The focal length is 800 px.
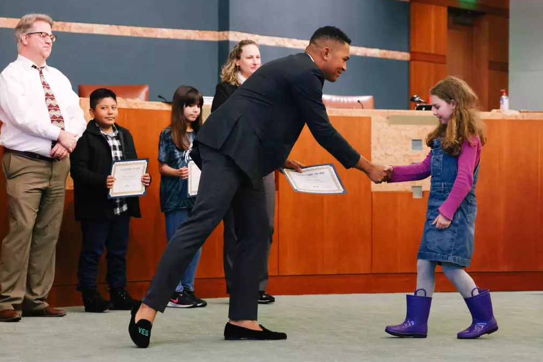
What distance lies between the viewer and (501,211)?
5504 mm

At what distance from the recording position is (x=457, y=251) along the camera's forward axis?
3.56m

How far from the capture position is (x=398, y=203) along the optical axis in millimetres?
5351

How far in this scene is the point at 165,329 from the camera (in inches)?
147

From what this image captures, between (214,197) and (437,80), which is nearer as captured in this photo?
(214,197)

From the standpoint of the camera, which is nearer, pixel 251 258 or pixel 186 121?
pixel 251 258

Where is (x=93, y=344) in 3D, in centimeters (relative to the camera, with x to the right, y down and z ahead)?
(-73, 67, 330)

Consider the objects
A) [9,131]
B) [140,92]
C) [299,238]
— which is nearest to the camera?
[9,131]

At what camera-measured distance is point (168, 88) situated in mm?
8729

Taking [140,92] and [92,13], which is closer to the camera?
[140,92]

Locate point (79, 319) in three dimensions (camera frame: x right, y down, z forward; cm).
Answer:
(-96, 70, 402)

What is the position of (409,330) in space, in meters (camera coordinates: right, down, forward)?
(0.61, 0.66, 3.57)

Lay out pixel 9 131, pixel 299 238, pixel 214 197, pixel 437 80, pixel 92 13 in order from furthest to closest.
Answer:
pixel 437 80 → pixel 92 13 → pixel 299 238 → pixel 9 131 → pixel 214 197

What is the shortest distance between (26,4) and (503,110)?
4861 millimetres

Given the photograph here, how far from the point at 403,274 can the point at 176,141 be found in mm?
1843

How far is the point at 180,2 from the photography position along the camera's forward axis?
8732mm

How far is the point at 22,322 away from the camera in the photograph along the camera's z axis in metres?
3.94

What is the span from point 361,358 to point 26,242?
1942mm

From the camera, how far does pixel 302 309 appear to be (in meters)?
4.51

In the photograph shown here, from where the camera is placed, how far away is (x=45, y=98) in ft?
13.6

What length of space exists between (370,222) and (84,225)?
6.28ft

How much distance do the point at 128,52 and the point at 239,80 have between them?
14.1ft

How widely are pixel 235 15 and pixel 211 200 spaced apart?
585cm
